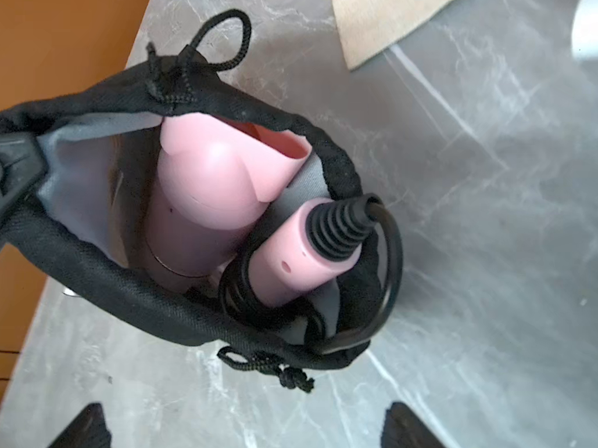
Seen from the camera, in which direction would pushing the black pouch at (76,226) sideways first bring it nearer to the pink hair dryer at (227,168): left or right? right
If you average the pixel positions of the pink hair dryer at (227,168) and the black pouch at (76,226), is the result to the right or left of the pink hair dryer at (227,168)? left
